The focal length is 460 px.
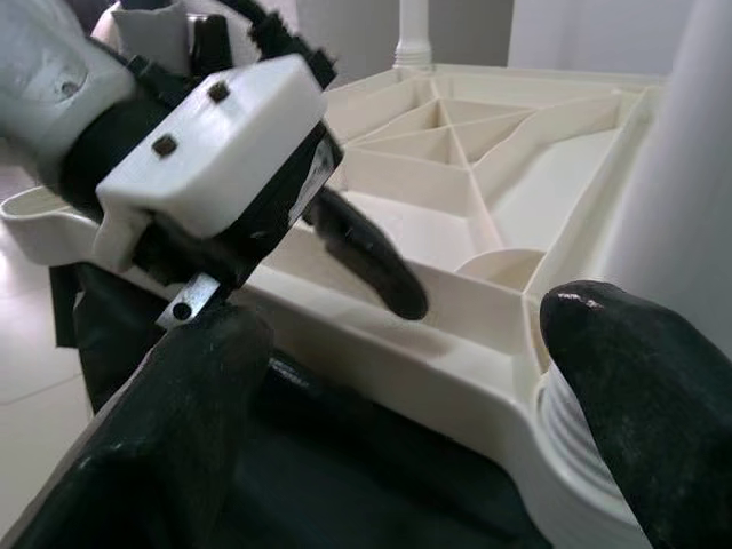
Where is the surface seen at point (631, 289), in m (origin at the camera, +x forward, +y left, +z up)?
(0.099, -0.056, -0.005)

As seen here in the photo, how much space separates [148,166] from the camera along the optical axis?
0.110 meters

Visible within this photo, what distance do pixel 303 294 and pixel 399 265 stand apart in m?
0.057

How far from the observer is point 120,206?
0.369 feet

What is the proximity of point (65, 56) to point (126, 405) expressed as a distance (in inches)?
4.52

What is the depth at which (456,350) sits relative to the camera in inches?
6.89

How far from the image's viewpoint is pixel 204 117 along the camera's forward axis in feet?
0.366

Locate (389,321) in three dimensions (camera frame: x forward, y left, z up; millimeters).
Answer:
(192, -8, -23)

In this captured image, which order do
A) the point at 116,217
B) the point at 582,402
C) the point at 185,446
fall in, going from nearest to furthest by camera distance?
the point at 185,446
the point at 582,402
the point at 116,217

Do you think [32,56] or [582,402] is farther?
[32,56]

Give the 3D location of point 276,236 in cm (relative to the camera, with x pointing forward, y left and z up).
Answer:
(12.5, 2.6, 0.8)

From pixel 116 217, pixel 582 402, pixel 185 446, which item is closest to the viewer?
pixel 185 446

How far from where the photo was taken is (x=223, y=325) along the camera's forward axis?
8.1cm

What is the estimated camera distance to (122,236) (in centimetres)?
12.5

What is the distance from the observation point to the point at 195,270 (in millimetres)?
139

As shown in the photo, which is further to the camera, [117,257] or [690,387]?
[117,257]

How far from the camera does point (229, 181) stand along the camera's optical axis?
0.104 metres

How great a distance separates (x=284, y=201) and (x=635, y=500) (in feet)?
0.316

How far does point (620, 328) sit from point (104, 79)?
14.3 centimetres

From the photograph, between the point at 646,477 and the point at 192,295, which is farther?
the point at 192,295

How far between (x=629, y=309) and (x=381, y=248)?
0.103 m

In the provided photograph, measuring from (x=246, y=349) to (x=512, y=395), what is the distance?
0.099 m

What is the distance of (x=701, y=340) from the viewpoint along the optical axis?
6.9 cm
